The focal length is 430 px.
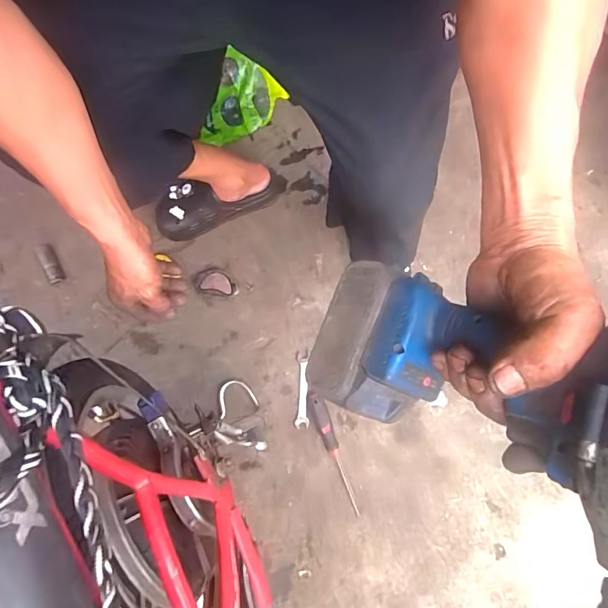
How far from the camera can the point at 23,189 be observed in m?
0.89

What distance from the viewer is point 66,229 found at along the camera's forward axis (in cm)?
88.0

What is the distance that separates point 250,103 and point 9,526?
2.816 ft

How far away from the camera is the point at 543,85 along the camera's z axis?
23.3cm

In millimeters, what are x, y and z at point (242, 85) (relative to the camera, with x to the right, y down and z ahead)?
(-127, -458, 899)

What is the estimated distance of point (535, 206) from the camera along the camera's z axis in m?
0.25

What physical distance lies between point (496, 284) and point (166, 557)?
329 millimetres

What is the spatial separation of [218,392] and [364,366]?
1.949 ft

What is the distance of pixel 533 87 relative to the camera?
236 mm

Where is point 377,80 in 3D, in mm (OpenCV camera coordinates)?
(65, -196, 370)

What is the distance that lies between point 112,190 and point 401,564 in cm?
77.0

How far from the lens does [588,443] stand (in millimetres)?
180

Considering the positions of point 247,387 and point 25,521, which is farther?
point 247,387

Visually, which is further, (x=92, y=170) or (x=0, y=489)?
(x=92, y=170)

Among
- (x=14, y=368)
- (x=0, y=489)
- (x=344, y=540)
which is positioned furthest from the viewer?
(x=344, y=540)

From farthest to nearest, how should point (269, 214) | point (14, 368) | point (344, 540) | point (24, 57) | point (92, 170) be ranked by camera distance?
point (269, 214) → point (344, 540) → point (92, 170) → point (24, 57) → point (14, 368)

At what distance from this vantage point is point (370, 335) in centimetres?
30.4

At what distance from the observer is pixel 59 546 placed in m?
0.25

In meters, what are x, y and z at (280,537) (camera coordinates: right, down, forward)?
(-0.041, 0.421, 0.801)

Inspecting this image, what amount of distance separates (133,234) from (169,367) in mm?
453

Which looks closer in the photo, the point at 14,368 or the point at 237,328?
the point at 14,368

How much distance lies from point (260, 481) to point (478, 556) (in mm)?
419

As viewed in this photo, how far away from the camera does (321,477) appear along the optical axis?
0.83 metres
